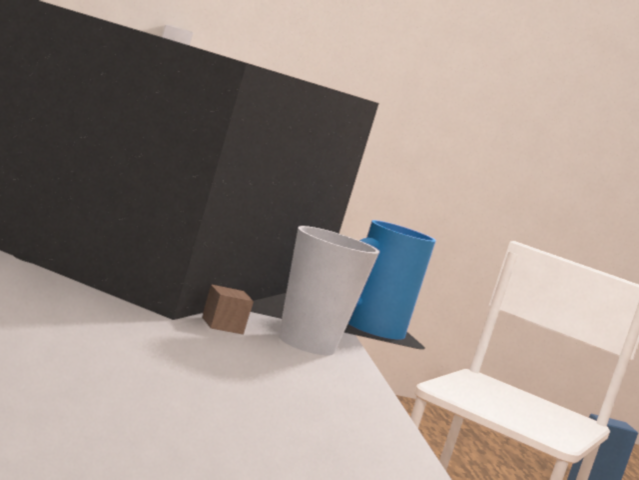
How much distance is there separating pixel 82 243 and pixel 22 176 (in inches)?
3.28

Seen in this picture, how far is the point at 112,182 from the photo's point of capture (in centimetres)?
88.0

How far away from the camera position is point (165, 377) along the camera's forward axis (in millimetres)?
716

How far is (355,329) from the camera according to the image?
103.6 cm

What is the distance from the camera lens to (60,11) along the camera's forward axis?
0.890 meters

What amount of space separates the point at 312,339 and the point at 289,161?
189mm

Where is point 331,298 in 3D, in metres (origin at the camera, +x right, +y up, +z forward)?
(0.011, -0.050, 0.884)

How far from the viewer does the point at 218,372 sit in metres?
0.763

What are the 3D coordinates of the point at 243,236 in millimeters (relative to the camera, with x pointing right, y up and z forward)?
(-70, 3, 946)

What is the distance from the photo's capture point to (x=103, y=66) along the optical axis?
2.882ft

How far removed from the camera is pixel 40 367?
2.172 ft

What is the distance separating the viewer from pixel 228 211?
897mm

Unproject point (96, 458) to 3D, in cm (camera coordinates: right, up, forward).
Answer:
(-11.9, -11.6, 55.2)

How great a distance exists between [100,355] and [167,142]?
21.5 cm

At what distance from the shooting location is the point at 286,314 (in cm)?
90.5

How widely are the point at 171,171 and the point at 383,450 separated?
304 millimetres
